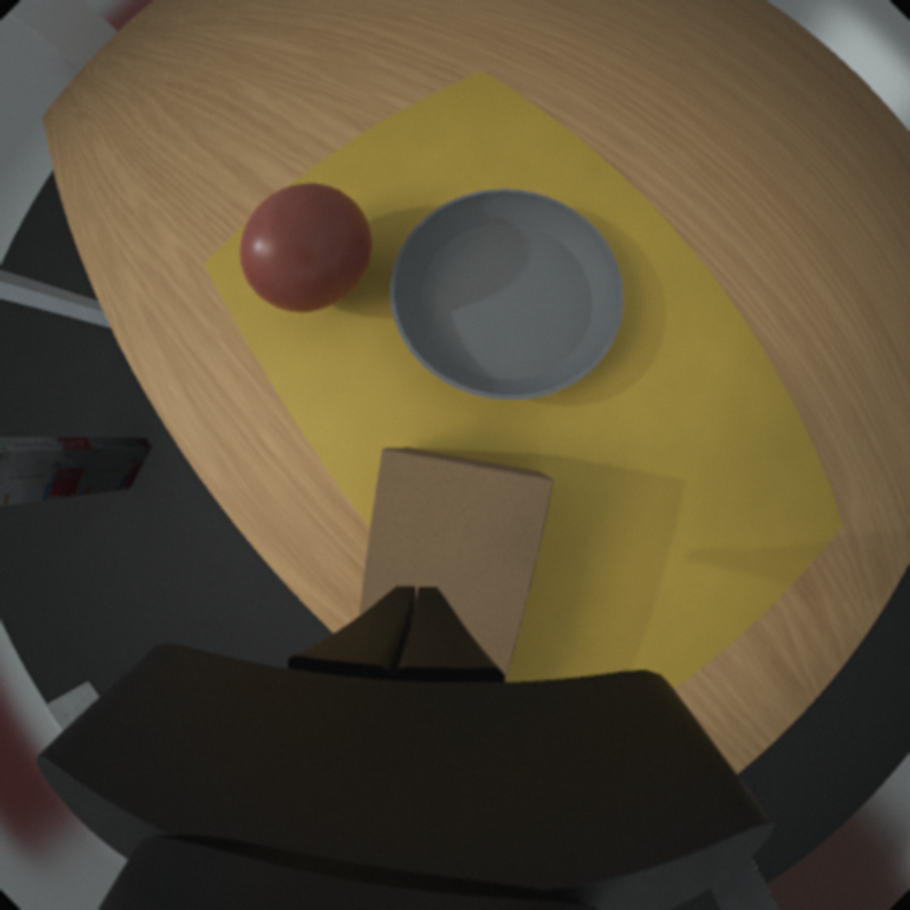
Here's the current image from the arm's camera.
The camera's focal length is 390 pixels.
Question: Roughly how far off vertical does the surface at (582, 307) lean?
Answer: About 89 degrees.

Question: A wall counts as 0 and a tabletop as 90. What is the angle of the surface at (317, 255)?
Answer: About 39 degrees.

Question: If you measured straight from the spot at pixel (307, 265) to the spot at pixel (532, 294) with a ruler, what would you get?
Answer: About 12 cm.

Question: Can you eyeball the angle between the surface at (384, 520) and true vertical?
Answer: About 90 degrees.

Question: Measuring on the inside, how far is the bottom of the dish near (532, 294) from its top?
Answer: About 2 cm.

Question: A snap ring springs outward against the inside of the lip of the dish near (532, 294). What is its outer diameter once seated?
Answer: About 12 cm.

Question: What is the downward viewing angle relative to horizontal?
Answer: About 84 degrees.

